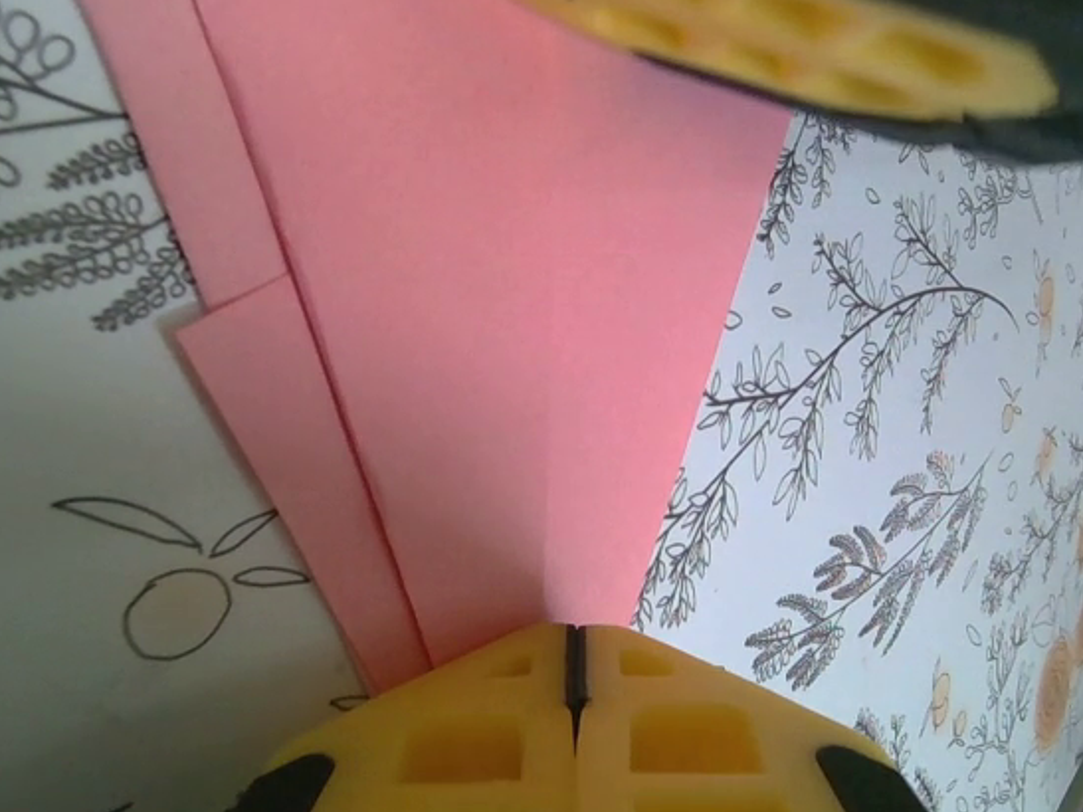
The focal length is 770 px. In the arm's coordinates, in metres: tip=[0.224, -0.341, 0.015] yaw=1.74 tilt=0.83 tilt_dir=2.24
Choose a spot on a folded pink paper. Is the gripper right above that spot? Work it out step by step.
Folded pink paper: pixel (513, 302)
Spot straight below the gripper: (552, 653)
Offset right in the picture ~ -0.006 m
Offset up in the picture ~ 0.044 m
Picture right, in the arm's axes = (cos(yaw), sin(yaw)) = (cos(1.74), sin(1.74)) = (-0.168, 0.986)
Picture up, in the arm's axes = (-sin(yaw), cos(yaw)) = (-0.986, -0.168)
Move = offset right * picture right + offset up * picture up = -0.006 * (-0.168, 0.986) + 0.044 * (-0.986, -0.168) = (-0.042, -0.013) m
Goal = tip + move = (0.224, -0.341) + (-0.042, -0.013) = (0.182, -0.354) m
Distance to move = sqrt((-0.042)**2 + (-0.013)**2) = 0.044 m
Lined up (within 0.02 m)? 0.044 >= 0.02, so no
